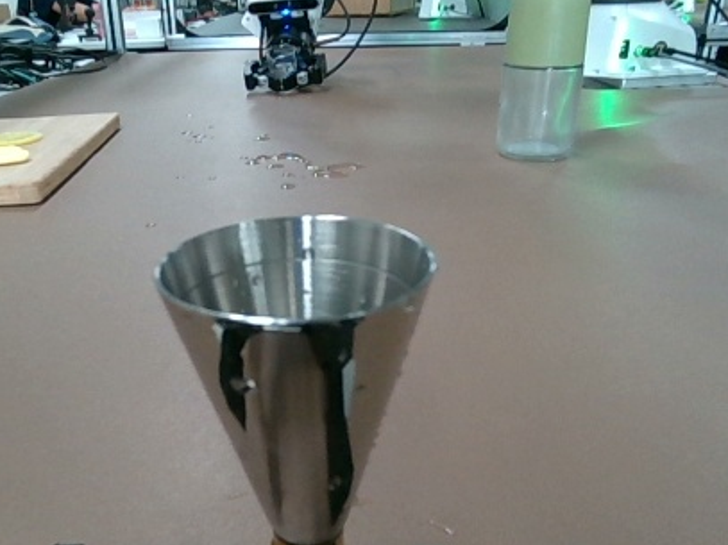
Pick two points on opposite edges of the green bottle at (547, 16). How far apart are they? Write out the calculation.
Actual span ≈ 6.5 cm
Endpoints: (511, 12), (587, 21)
Span in pixels = √((587 - 511)² + (21 - 12)²) = 77 px
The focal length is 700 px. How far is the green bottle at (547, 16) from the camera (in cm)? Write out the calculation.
Depth = focal length × actual span / span in pixels = 700 × 6.5 / 77 = 59.1 cm
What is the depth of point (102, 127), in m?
0.770
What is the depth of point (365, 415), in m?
0.118
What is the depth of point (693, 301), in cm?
36.3
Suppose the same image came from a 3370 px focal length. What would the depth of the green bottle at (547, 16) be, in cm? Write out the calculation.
Depth = focal length × actual span / span in pixels = 3370 × 6.5 / 77 = 284.5 cm
